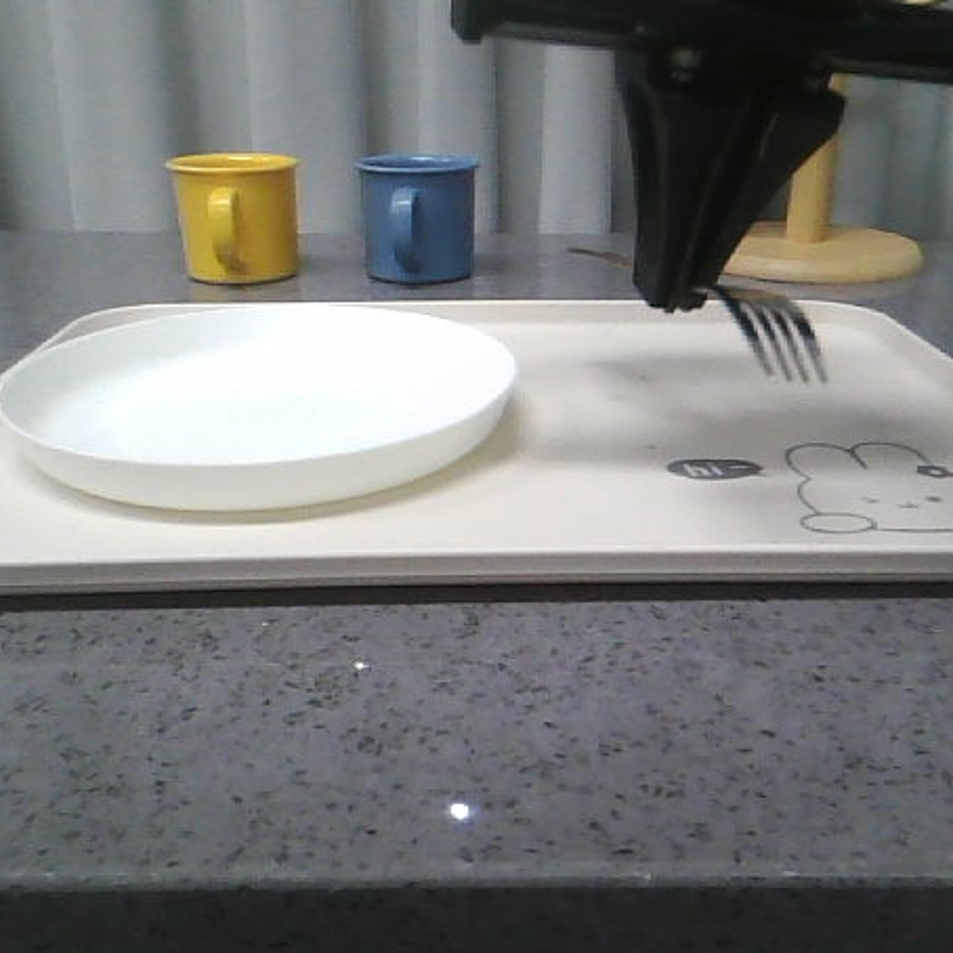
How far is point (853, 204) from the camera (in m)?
0.773
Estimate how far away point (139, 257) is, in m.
0.780
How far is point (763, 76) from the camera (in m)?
0.282
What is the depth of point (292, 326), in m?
0.461
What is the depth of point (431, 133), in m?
0.746
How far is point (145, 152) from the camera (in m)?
0.755
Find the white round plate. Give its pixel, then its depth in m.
(91, 406), 0.405 m
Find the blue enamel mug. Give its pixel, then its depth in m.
(416, 204), 0.587 m
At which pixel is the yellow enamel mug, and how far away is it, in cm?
(236, 208), 58.6 cm
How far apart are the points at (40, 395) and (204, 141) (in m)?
0.504
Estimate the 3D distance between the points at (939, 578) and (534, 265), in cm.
60.8
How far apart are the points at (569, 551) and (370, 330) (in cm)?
22.7
